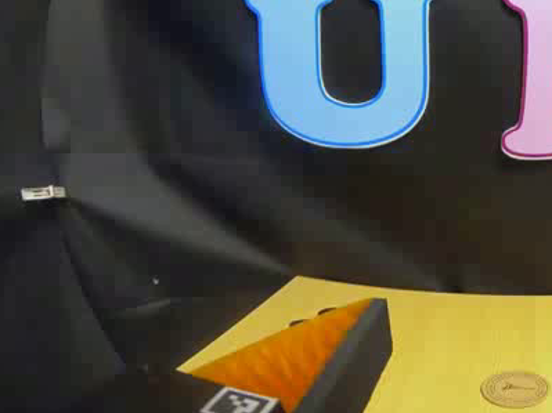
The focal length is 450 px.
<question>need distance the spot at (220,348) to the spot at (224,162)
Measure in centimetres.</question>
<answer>It comes to 36.3 centimetres.</answer>
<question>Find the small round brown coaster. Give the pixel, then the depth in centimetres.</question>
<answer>(515,388), 49.9 centimetres</answer>
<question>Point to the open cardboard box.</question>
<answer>I don't see any open cardboard box in this image.</answer>
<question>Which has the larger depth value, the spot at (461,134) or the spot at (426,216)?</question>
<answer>The spot at (426,216), it's more distant.</answer>
